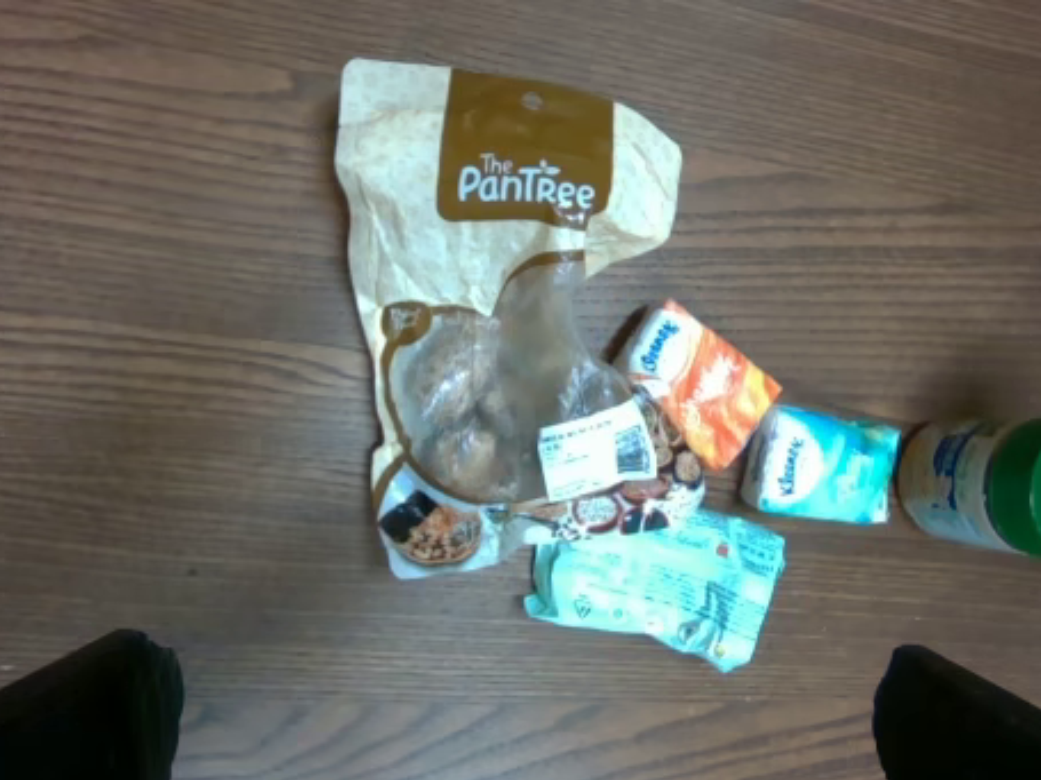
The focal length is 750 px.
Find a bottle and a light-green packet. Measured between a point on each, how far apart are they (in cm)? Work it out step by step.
Bottle: at (1016, 488), depth: about 33.2 cm
Light-green packet: at (671, 584), depth: about 34.9 cm
Gap in the image plane: about 16.0 cm
Depth gap = 34.9 - 33.2 = 1.7 cm
Distance = sqrt(gap in the image plane^2 + depth gap^2) = sqrt(16.0^2 + 1.7^2) = 16.1 cm
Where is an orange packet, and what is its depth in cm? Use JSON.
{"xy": [687, 367], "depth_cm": 34.7}
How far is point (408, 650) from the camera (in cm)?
34.4
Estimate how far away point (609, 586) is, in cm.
34.4
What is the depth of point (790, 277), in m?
0.395
